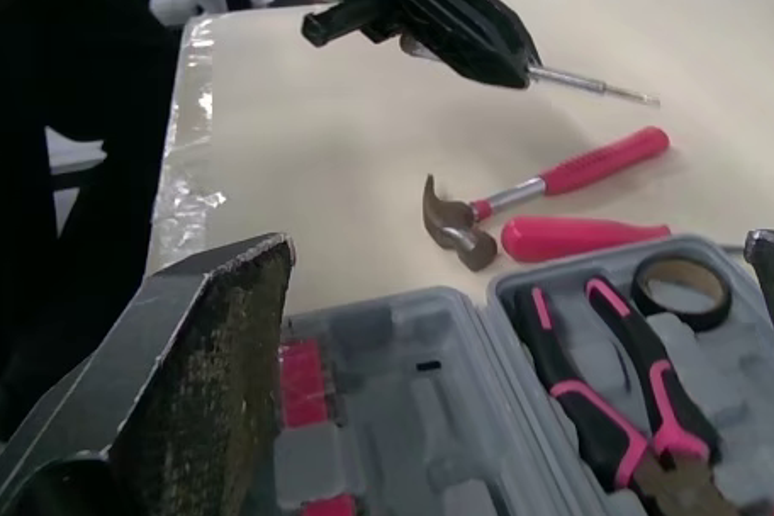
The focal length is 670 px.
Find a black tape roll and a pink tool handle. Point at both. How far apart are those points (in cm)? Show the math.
Black tape roll: at (673, 269), depth ~ 30.9 cm
Pink tool handle: at (530, 238), depth ~ 33.3 cm
Gap across the image ~ 6.5 cm
Depth gap = 33.3 - 30.9 = 2.4 cm
Distance = sqrt(gap across the image**2 + depth gap**2) = sqrt(6.5**2 + 2.4**2) = 6.9 cm
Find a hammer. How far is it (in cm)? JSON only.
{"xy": [450, 221], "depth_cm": 35.9}
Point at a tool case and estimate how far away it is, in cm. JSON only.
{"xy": [447, 442], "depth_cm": 24.5}
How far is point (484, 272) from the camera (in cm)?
33.5
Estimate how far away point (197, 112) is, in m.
0.504
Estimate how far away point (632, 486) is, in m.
0.223
